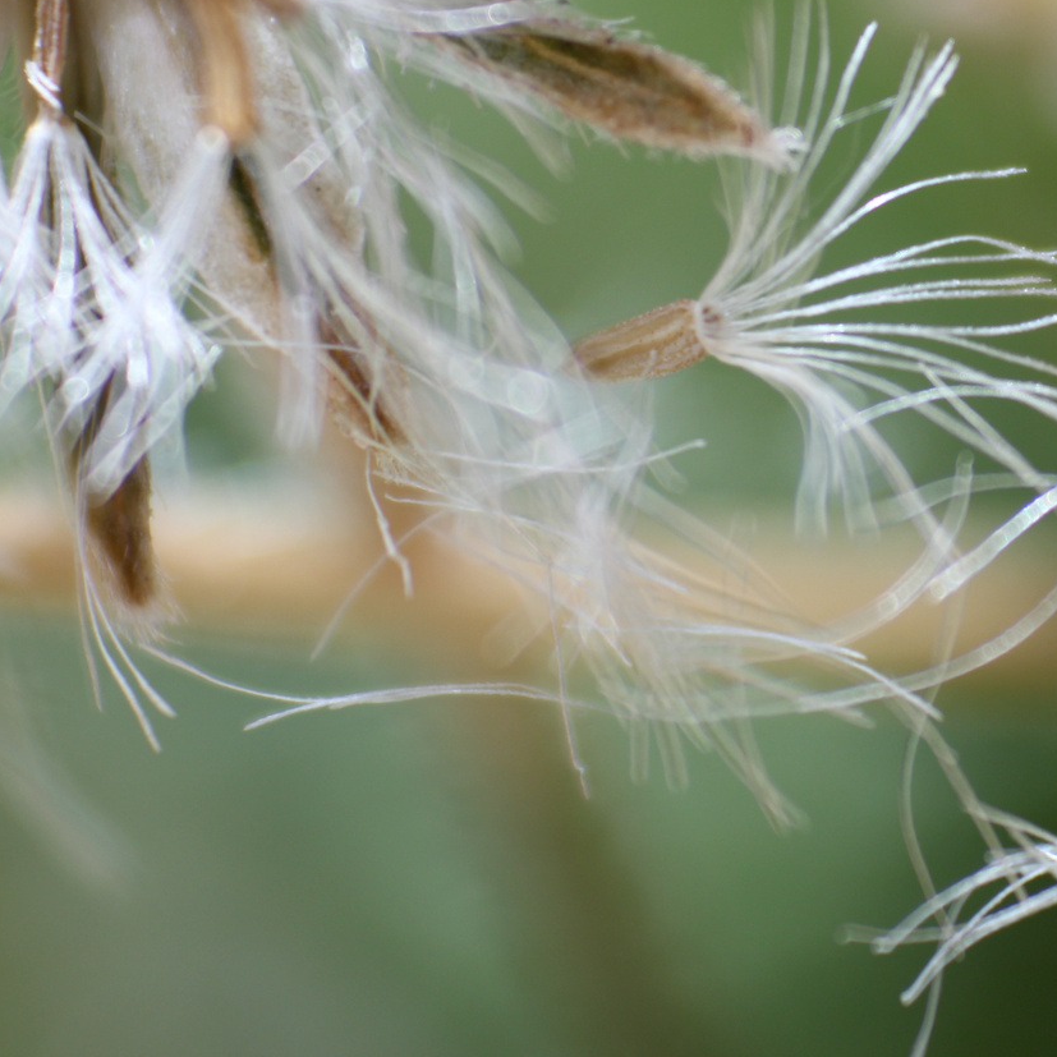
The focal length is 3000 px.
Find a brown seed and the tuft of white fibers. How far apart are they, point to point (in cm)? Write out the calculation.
Brown seed: at (646, 344), depth ≈ 4.5 cm
Tuft of white fibers: at (908, 354), depth ≈ 4.7 cm
Gap in the image plane ≈ 0.4 cm
Depth gap = 4.7 − 4.5 = 0.2 cm
Distance = √(gap in the image plane² + depth gap²) = √(0.4² + 0.2²) = 0.4 cm
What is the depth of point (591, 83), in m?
0.044
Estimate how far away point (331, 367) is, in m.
0.045
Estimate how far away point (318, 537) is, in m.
0.064
